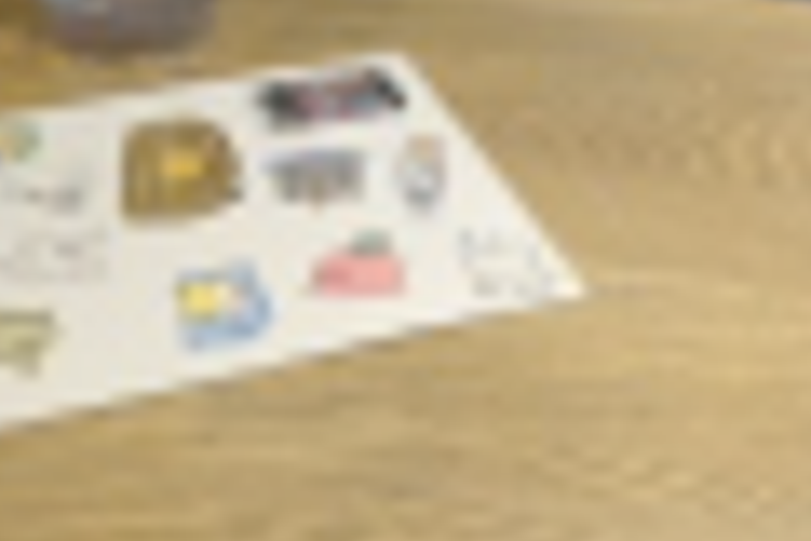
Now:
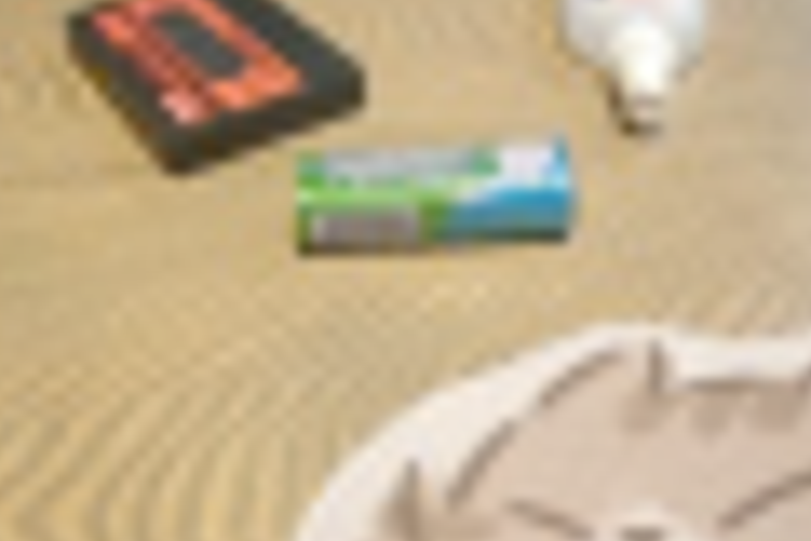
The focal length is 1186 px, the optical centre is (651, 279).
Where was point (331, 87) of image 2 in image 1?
out of view
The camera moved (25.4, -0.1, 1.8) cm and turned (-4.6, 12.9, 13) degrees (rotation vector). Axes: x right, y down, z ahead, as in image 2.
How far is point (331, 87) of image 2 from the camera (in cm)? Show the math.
Same point in image 1: out of view, so can't triangulate
Estimated depth ~ 40.8 cm
